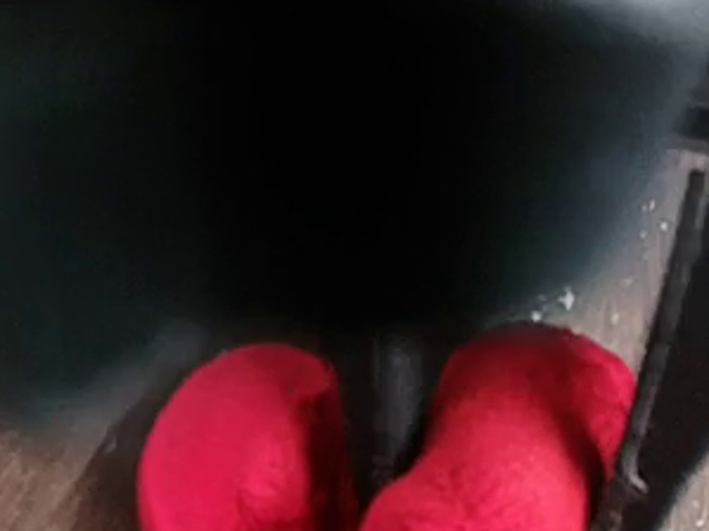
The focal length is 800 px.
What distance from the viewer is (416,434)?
0.343ft

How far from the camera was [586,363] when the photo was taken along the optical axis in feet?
0.345

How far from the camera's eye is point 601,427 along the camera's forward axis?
9.9 cm

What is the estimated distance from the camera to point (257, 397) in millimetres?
119

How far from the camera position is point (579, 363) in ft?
0.344

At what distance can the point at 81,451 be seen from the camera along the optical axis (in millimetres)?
119

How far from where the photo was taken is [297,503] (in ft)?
0.346

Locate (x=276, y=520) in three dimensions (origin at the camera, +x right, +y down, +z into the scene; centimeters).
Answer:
(-1.1, 3.4, 10.3)

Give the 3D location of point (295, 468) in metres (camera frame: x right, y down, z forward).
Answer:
(-0.009, 0.028, 0.110)

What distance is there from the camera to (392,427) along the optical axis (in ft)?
0.340

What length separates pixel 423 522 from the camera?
83 mm

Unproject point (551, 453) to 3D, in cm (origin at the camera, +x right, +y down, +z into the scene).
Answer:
(2.3, 2.3, 9.2)
